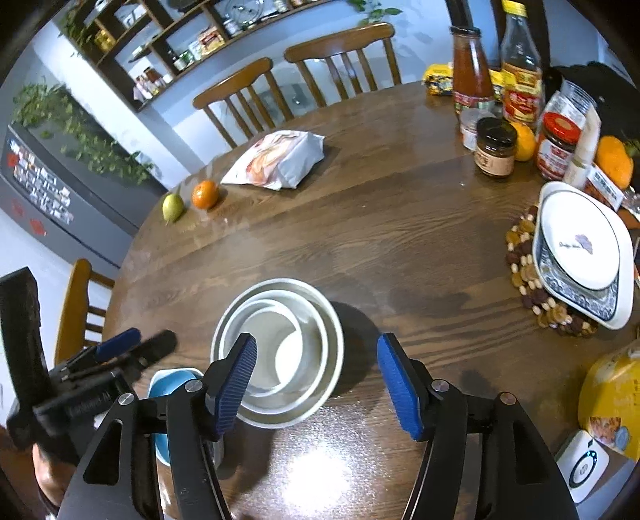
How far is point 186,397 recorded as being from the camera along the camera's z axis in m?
0.068

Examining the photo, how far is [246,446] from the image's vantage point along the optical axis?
229 millimetres

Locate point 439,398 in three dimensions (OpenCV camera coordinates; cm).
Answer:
(4.2, 4.3, 7.0)

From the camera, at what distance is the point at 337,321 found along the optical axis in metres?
0.200

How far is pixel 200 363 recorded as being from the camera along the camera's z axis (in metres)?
0.308

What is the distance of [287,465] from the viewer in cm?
20.5

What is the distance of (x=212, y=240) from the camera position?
16.68 inches

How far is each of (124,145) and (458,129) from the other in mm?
1631

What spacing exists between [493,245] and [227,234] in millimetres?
404

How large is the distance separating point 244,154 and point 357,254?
15.55 inches

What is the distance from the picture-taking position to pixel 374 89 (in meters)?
0.795

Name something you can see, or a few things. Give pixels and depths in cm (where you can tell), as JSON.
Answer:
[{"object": "beaded trivet", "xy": [524, 272], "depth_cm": 18.2}, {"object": "yellow packet", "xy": [608, 404]}]

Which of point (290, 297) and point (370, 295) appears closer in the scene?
point (290, 297)

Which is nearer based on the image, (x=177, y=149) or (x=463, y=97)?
(x=463, y=97)

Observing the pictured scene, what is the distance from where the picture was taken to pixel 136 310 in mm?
446

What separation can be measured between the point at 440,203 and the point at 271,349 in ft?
0.869

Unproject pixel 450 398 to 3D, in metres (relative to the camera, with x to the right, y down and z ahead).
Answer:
(0.046, 0.043, 0.068)

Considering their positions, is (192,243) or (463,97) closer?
(463,97)
